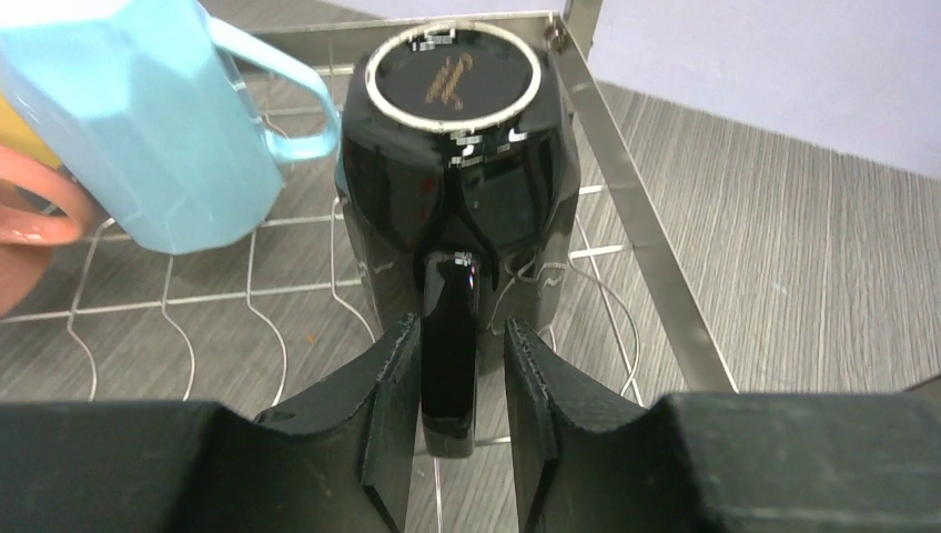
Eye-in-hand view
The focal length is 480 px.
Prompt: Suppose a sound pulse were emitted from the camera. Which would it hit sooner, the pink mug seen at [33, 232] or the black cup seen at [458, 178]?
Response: the black cup

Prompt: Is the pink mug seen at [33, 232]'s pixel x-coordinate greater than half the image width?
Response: no

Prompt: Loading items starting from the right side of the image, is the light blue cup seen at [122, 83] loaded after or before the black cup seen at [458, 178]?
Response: after

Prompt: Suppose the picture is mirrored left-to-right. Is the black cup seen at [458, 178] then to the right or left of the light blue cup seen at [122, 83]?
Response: left

